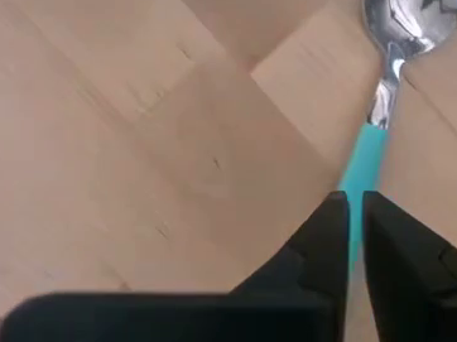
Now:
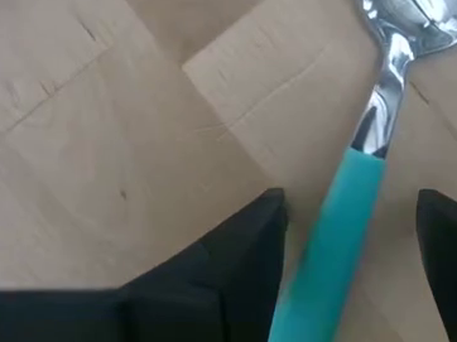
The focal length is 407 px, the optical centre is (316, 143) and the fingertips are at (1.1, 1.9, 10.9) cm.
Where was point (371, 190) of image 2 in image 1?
[379, 147]
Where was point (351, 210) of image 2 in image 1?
[367, 160]
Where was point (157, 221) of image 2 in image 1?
[240, 180]
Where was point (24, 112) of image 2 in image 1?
[145, 110]
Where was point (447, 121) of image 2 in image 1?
[430, 100]
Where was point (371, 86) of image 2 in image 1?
[378, 79]
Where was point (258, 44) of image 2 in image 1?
[300, 55]
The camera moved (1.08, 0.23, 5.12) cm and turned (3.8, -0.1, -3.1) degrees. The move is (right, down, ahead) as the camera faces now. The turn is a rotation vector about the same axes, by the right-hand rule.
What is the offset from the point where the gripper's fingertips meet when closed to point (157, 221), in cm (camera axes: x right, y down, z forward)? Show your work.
In image 1: (240, 180)
Lens distortion: small
Without the rotation = (240, 180) rotated by (-3.8, 0.1, 3.1) degrees = (237, 203)
Parallax in x = 237 - 157 = 80 px
Pixels from centre = 237 - 316 = -79 px
Depth = (focal length × move right - pixels from centre × move ahead) / parallax = (407 × 1.08 - (-79) × 5.12) / 80 = (439.56 - (-404.48)) / 80 = 844.04 / 80 = 10.6 cm
Right of the camera = (x - centre x) × depth / focal length = (157 - 316) × 10.6 / 407 = -4.1 cm
Down from the camera = (y - centre y) × depth / focal length = (221 - 143) × 10.6 / 407 = 2.0 cm
From the fingertips = (right, down, depth) - fingertips = (-4.1, 2.0, 10.6) - (1.1, 1.9, 10.9) = (-5.2, 0.1, -0.3) cm
Between the fingers? no
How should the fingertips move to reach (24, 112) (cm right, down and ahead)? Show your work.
In image 1: (145, 110)
Lens distortion: small
Without the rotation = (145, 110) rotated by (-3.8, 0.1, 3.1) degrees = (148, 128)
Parallax in x = 148 - 24 = 124 px
Pixels from centre = 148 - 316 = -168 px
Depth = (focal length × move right - pixels from centre × move ahead) / parallax = (407 × 1.08 - (-168) × 5.12) / 124 = (439.56 - (-860.16)) / 124 = 1299.72 / 124 = 10.5 cm
Right of the camera = (x - centre x) × depth / focal length = (24 - 316) × 10.5 / 407 = -7.5 cm
Down from the camera = (y - centre y) × depth / focal length = (112 - 143) × 10.5 / 407 = -0.8 cm
From the fingertips = (right, down, depth) - fingertips = (-7.5, -0.8, 10.5) - (1.1, 1.9, 10.9) = (-8.6, -2.7, -0.4) cm
Between the fingers? no
